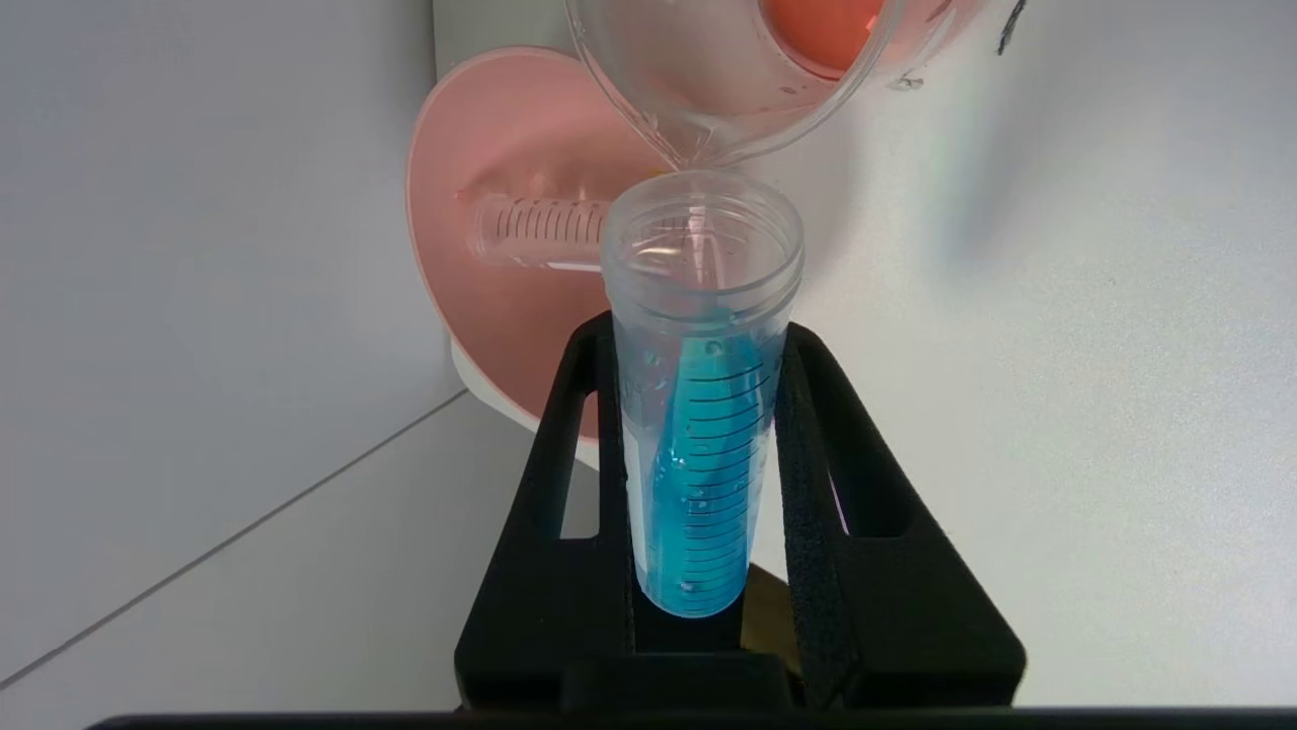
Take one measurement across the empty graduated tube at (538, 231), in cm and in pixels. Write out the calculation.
Physical size ~ 2.8 cm
Opposite edges: (536, 267), (541, 199)
Size in pixels = sqrt((541 - 536)**2 + (267 - 199)**2) = 68 px
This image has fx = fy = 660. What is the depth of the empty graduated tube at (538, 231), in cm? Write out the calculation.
Distance = focal length * physical size / size in pixels = 660 * 2.8 / 68 = 27.2 cm
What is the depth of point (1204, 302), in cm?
19.9
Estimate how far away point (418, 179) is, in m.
0.263
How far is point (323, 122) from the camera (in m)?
0.291
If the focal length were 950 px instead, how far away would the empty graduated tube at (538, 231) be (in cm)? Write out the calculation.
Distance = focal length * physical size / size in pixels = 950 * 2.8 / 68 = 39.1 cm
